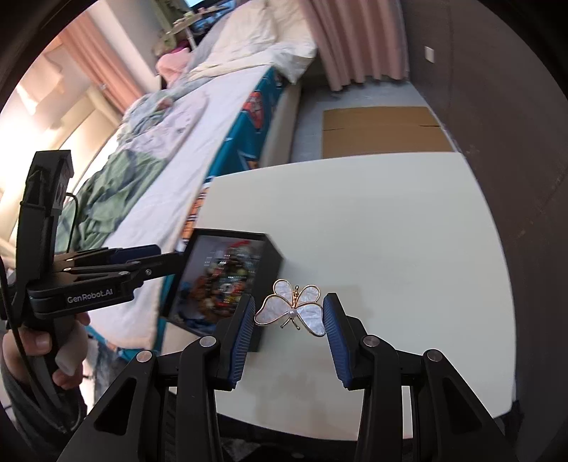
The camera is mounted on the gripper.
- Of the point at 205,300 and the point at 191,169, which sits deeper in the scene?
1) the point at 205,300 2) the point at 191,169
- 2) the point at 191,169
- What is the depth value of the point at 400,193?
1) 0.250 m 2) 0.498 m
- 1) 0.250 m
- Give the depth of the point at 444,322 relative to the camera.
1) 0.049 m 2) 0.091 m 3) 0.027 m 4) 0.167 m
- 4) 0.167 m
